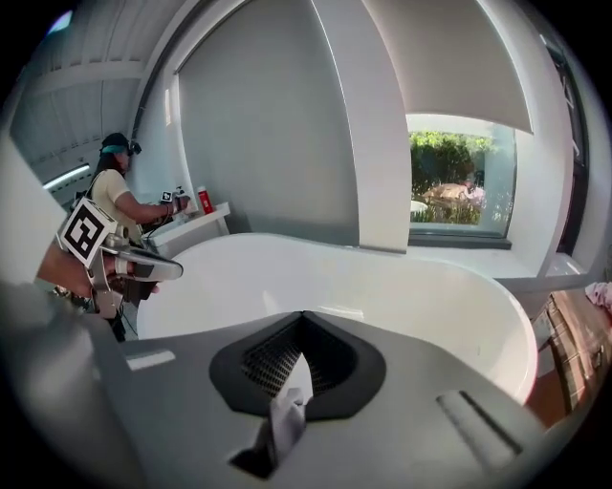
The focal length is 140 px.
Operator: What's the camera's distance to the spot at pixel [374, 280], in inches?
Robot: ~22.4 inches
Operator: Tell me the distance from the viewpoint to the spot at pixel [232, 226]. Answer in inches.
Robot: ~46.3 inches
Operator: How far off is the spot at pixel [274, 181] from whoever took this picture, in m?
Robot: ~0.830 metres
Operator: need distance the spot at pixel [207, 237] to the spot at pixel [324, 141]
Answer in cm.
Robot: ~87.0 centimetres
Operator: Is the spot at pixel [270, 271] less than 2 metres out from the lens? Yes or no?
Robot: Yes
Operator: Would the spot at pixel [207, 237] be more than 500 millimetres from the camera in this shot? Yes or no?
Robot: Yes
